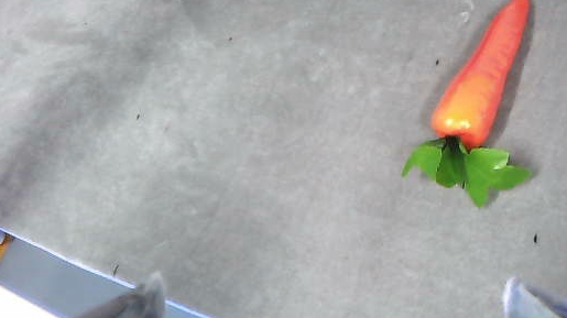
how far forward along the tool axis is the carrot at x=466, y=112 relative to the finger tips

9.2 inches

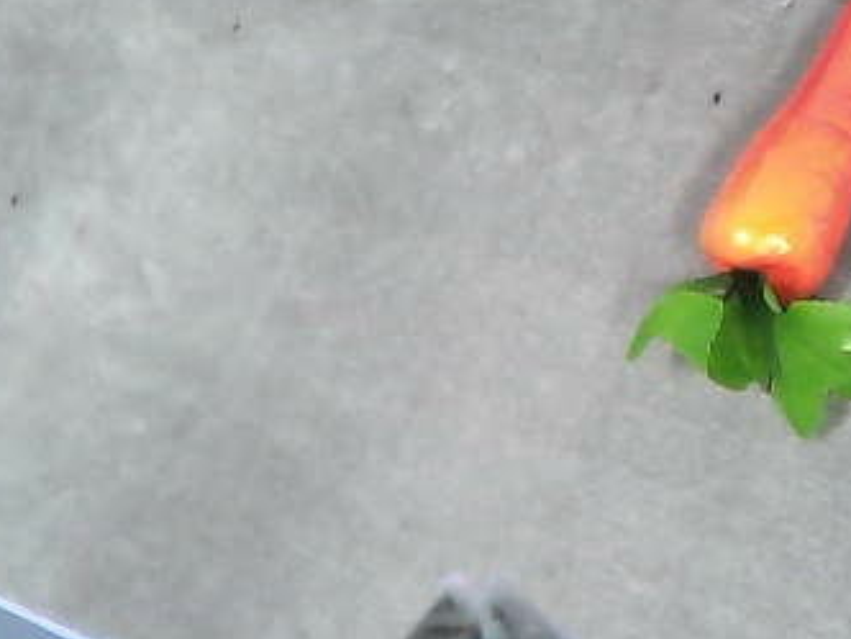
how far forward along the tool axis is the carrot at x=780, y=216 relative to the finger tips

9.2 inches

